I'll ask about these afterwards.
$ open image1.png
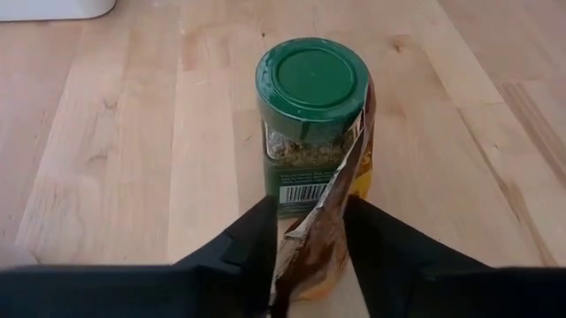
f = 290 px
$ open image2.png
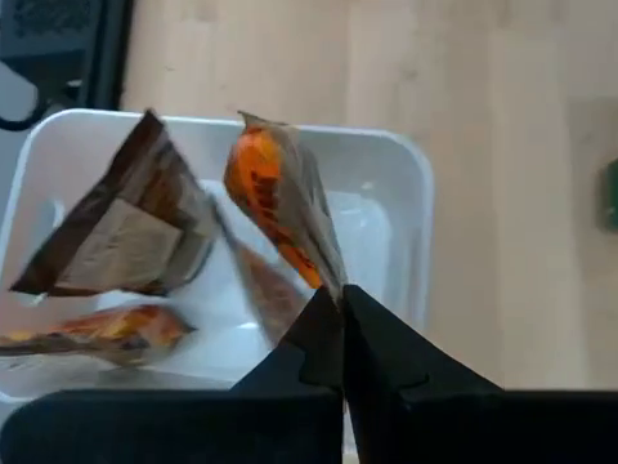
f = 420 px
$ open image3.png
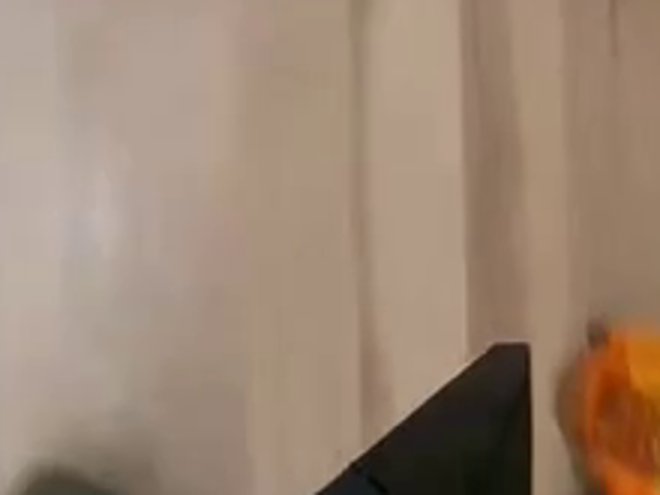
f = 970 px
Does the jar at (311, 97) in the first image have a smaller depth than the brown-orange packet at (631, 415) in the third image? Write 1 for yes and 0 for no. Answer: 1
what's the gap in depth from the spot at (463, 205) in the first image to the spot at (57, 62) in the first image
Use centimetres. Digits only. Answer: 5.9
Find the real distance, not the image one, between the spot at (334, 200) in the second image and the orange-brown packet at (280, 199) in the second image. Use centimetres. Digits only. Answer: 16.1
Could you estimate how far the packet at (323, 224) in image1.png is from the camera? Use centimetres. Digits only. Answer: 8.4
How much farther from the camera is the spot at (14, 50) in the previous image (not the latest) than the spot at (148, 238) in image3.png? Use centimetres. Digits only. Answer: 22.0
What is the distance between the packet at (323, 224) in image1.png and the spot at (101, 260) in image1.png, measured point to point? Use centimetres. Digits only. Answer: 15.8
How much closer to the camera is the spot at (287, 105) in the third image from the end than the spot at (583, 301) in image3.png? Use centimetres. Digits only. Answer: 32.4
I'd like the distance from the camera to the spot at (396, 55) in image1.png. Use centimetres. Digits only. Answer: 27.3
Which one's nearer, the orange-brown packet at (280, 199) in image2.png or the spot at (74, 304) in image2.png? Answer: orange-brown packet at (280, 199) in image2.png
